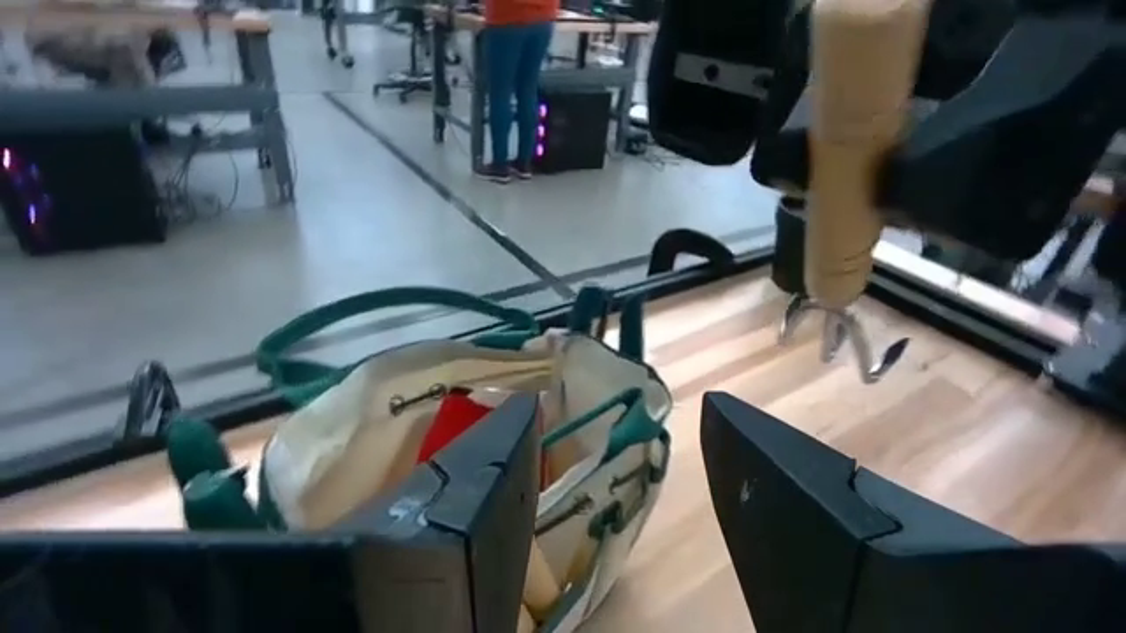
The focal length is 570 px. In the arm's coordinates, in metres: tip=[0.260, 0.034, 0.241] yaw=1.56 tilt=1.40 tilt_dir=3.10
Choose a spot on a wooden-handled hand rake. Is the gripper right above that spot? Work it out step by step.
Wooden-handled hand rake: at (848, 160)
Where the gripper would land: below the image
Gap right in the image ≈ 0.036 m
Gap up in the image ≈ 0.025 m
Image right, in the arm's axes = (cos(yaw), sin(yaw)) = (cos(1.56), sin(1.56)) = (0.011, 1.000)
Image up, in the arm's axes = (-sin(yaw), cos(yaw)) = (-1.000, 0.011)
Move = gap right × image right + gap up × image up = 0.036 × (0.011, 1.000) + 0.025 × (-1.000, 0.011) = (-0.025, 0.036) m
Target = tip + move = (0.260, 0.034) + (-0.025, 0.036) = (0.235, 0.070) m
Distance to move = √((-0.025)² + 0.036²) = 0.044 m
Lined up (within 0.02 m)? 0.044 ≥ 0.02, so no
